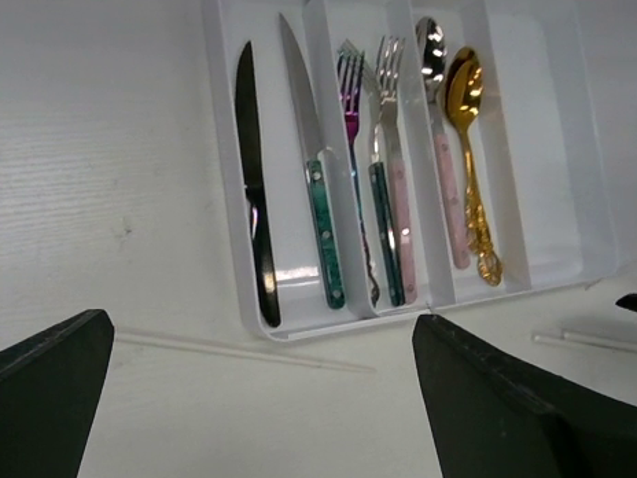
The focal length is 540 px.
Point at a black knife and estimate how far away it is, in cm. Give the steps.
Position in the image: (247, 95)
Opposite edges: (241, 55), (269, 325)
Size in the image = √((269 - 241)² + (325 - 55)²) = 271 px
True size ≈ 20.4 cm
Depth = focal length × true size / size in the image = 540 × 20.4 / 271 = 40.6 cm
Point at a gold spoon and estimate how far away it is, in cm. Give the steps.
Position in the image: (463, 92)
Opposite edges: (460, 52), (482, 277)
Size in the image = √((482 - 460)² + (277 - 52)²) = 226 px
True size ≈ 19.3 cm
Depth = focal length × true size / size in the image = 540 × 19.3 / 226 = 46.1 cm
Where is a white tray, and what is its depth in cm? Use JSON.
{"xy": [533, 133], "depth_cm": 50.2}
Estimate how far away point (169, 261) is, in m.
0.38
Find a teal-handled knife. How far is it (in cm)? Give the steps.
Position in the image: (298, 78)
Opposite edges: (292, 29), (339, 308)
Size in the image = √((339 - 292)² + (308 - 29)²) = 283 px
True size ≈ 22.2 cm
Depth = focal length × true size / size in the image = 540 × 22.2 / 283 = 42.4 cm
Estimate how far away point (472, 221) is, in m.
0.46
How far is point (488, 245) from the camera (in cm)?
46.7
